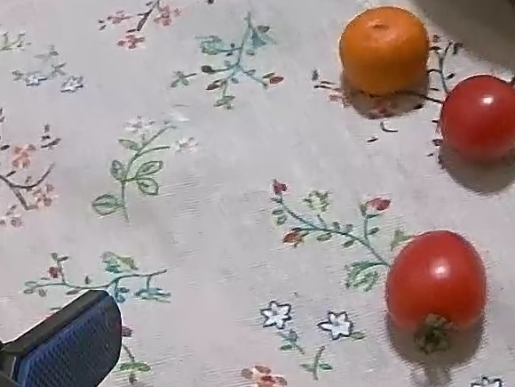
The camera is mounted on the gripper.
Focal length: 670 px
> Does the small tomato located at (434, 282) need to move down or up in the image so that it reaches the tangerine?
up
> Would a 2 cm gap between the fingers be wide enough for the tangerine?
No
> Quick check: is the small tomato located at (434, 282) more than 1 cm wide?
Yes
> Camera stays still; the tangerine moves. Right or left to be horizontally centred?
left
